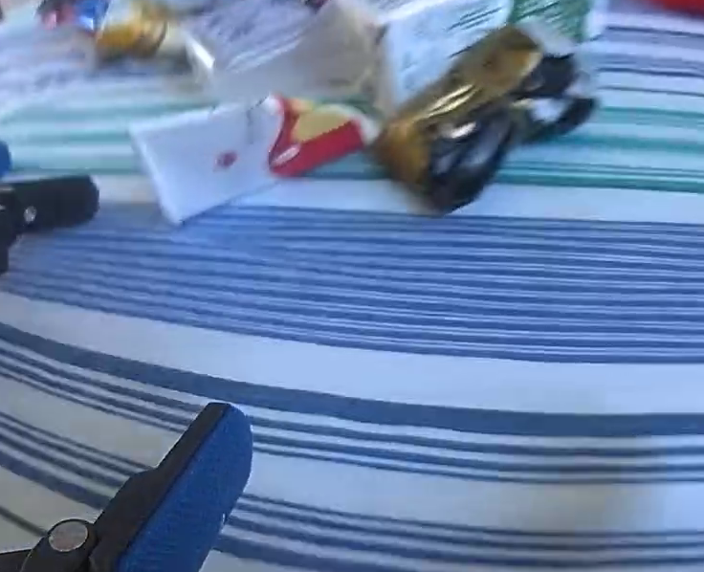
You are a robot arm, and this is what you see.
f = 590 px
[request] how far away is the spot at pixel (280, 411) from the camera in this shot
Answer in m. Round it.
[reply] 0.15
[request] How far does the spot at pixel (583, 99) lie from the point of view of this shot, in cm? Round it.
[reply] 18
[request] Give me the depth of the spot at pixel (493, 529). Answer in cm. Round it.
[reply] 12
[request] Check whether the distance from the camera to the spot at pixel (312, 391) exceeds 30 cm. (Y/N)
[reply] N
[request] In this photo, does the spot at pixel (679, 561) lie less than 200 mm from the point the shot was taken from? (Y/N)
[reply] Y
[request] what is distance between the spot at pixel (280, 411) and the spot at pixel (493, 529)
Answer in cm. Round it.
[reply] 6
